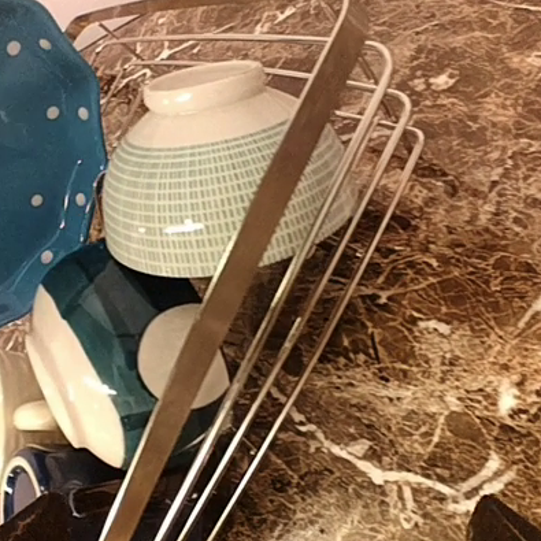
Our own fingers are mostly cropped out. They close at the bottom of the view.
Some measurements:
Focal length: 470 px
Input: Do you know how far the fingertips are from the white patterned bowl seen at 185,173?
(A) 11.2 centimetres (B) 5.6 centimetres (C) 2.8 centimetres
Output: (A)
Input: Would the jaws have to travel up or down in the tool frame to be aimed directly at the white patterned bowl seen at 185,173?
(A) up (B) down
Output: (A)
